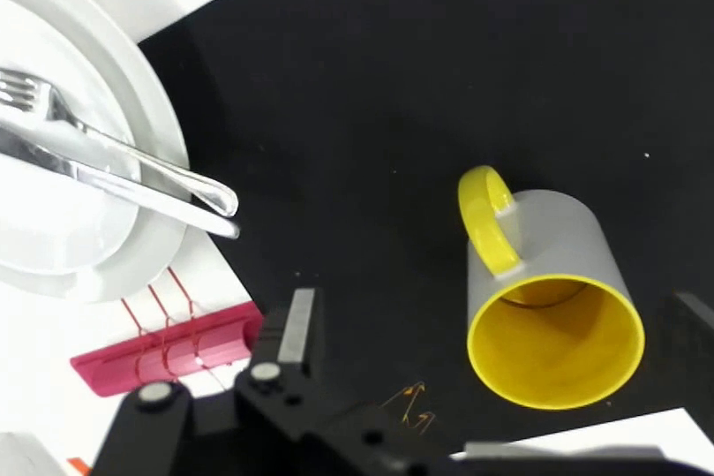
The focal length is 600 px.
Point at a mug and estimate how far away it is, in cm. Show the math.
Location: (557, 336)
Edges: (546, 190), (559, 409)
Size in pixels = √((559 − 546)² + (409 − 190)²) = 219 px
Real size ≈ 11.9 cm
Depth = focal length × real size ÷ size in pixels = 600 × 11.9 ÷ 219 = 32.6 cm
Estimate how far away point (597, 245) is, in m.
0.31
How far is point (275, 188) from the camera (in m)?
0.39
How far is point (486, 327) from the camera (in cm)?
34.2
